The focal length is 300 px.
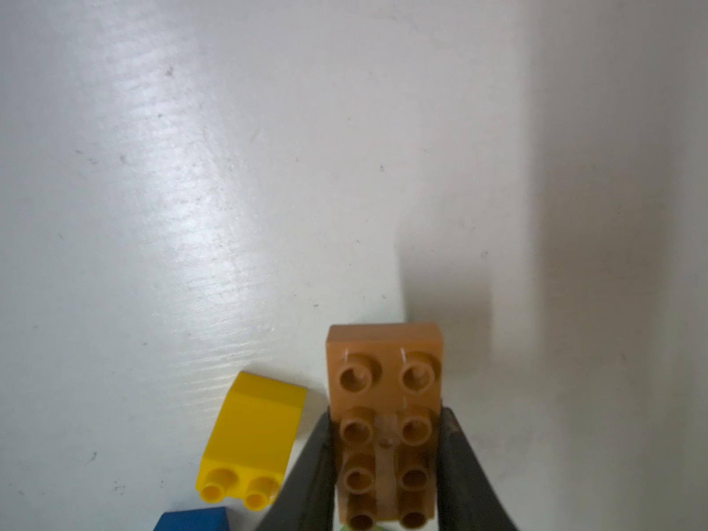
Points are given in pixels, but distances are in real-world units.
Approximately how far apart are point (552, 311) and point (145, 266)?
181mm

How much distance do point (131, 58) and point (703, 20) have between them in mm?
208

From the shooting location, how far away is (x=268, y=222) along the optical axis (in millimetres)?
121

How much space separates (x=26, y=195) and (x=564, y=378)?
0.25 m

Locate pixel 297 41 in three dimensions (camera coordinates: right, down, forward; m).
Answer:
(-0.019, -0.071, 0.102)

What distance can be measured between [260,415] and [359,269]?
0.230ft

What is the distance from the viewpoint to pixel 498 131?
0.369 ft

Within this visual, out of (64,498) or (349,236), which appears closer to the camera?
(349,236)

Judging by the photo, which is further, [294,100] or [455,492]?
[294,100]

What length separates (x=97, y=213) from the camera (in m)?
0.12

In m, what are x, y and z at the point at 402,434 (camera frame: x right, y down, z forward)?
(0.014, 0.044, 0.083)

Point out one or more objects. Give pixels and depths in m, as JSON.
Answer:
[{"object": "long brown studded plastic brick", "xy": [384, 363], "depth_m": 0.083}]

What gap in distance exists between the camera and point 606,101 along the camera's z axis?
110 millimetres

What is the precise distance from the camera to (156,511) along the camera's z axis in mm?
167

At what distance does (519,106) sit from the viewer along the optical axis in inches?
4.33

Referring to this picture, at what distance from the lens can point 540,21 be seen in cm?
10.2

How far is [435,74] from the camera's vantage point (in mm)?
106
